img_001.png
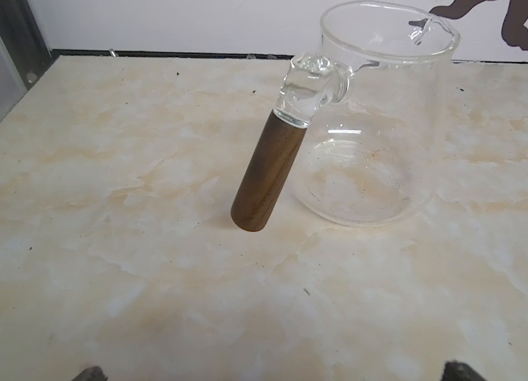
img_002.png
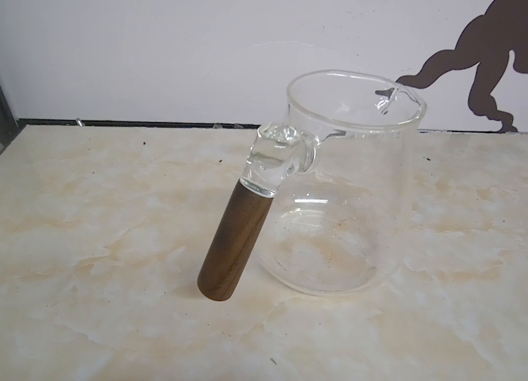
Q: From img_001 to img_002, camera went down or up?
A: up
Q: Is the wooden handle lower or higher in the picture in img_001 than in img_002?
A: higher
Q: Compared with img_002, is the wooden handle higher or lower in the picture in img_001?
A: higher
